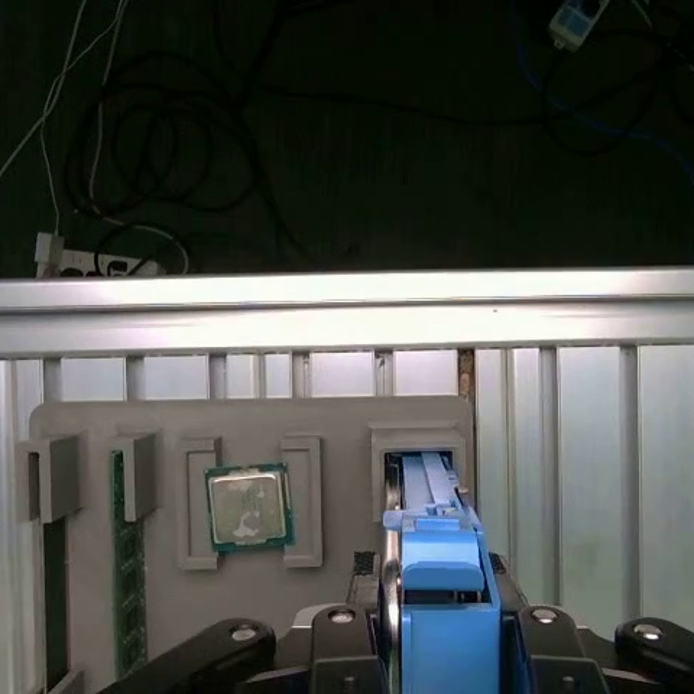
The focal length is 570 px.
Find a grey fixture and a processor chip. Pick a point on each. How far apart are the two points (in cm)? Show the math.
Grey fixture: at (197, 431), depth ≈ 26.5 cm
Processor chip: at (246, 508), depth ≈ 25.6 cm
Difference in the image plane ≈ 4.2 cm
Depth difference = 26.5 - 25.6 = 0.9 cm
Distance = √(difference in the image plane² + depth difference²) = √(4.2² + 0.9²) = 4.3 cm
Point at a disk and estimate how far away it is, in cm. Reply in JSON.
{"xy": [440, 573], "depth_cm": 12.2}
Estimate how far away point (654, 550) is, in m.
0.282
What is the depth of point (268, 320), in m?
0.276
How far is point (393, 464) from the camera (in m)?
0.226
